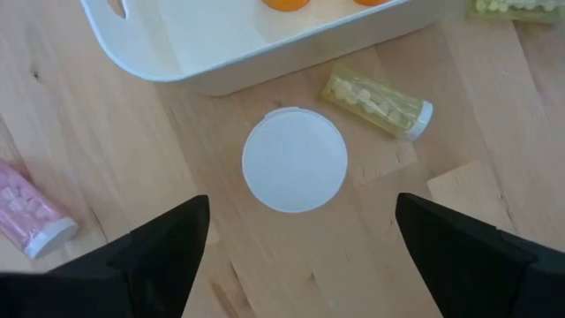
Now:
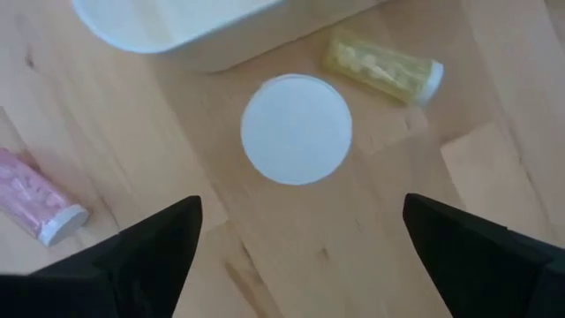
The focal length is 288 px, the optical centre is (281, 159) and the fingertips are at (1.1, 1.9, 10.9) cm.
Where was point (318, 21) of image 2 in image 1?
[319, 57]
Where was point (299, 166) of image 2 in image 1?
[296, 195]
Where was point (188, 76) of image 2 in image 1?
[192, 98]
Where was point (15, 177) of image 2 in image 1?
[6, 185]
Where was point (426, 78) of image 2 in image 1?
[417, 115]
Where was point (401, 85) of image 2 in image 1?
[392, 120]
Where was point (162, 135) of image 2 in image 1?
[160, 152]
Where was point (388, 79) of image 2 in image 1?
[381, 114]
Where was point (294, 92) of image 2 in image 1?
[295, 124]
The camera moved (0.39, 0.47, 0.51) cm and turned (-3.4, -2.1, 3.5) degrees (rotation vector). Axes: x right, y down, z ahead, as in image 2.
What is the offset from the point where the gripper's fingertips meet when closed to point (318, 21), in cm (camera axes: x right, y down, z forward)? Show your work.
In image 1: (319, 57)
Lens distortion: small, but there's too little parallax to triangulate reliably
Depth by eye ~ 15.3 cm
Right of the camera = (x - centre x) * depth / focal length = (318 - 281) * 15.3 / 288 = 2.0 cm
Down from the camera = (y - centre y) * depth / focal length = (21 - 159) * 15.3 / 288 = -7.3 cm
From the fingertips = (right, down, depth) - fingertips = (2.0, -7.3, 15.3) - (1.1, 1.9, 10.9) = (0.9, -9.2, 4.4) cm
Between the fingers? no
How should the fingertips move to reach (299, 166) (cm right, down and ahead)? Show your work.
In image 1: (296, 195)
Lens distortion: small
With the camera's turn undone = (296, 195) rotated by (3.4, 2.1, -3.5) degrees = (308, 177)
Shift in y = 177 - 166 = 11 px
Pixels from centre = 177 - 159 = 18 px
Depth = (focal length * move down - pixels from centre * move ahead) / shift = (288 * 0.47 - 18 * 0.51) / 11 = (135.36 - 9.18) / 11 = 126.18 / 11 = 11.5 cm
Right of the camera = (x - centre x) * depth / focal length = (299 - 281) * 11.5 / 288 = 0.7 cm
Down from the camera = (y - centre y) * depth / focal length = (166 - 159) * 11.5 / 288 = 0.3 cm
From the fingertips = (right, down, depth) - fingertips = (0.7, 0.3, 11.5) - (1.1, 1.9, 10.9) = (-0.4, -1.6, 0.6) cm
Between the fingers? maybe
